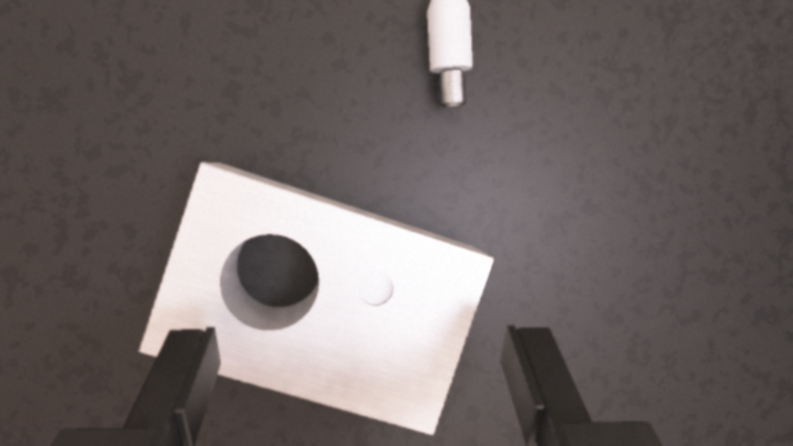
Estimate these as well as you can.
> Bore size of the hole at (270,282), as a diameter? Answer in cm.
3.2 cm.
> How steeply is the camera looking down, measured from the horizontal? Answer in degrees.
81 deg.
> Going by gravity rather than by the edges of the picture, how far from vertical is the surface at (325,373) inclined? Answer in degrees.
90 deg.
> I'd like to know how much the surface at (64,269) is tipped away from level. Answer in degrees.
0 deg.
